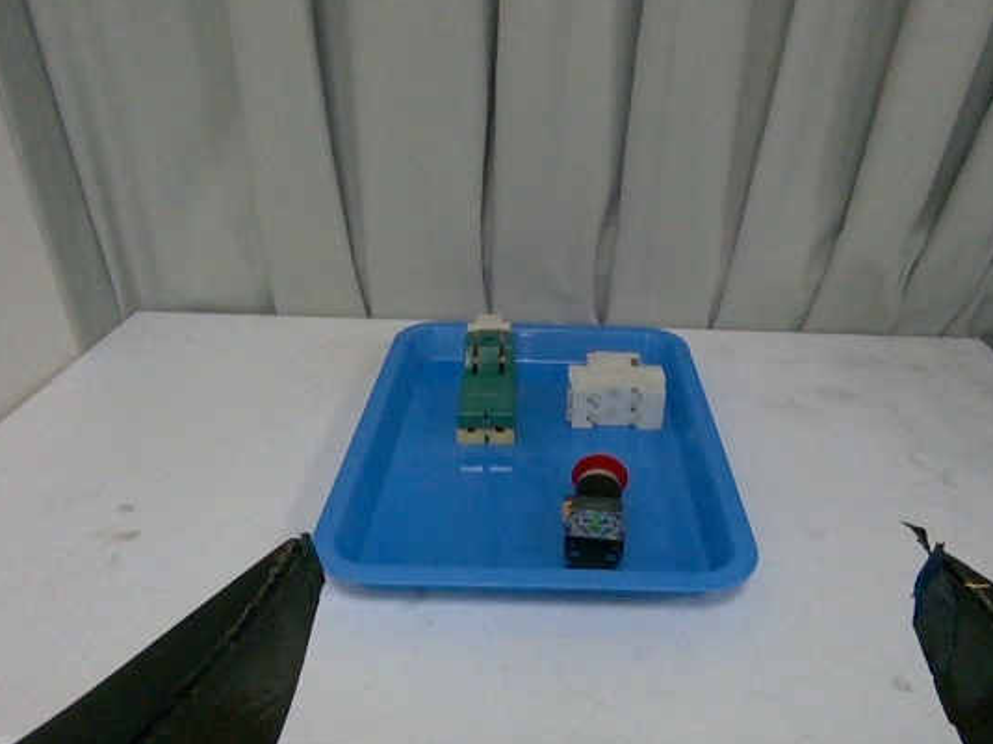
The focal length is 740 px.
tool tip to the blue tray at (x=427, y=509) ... 42 cm
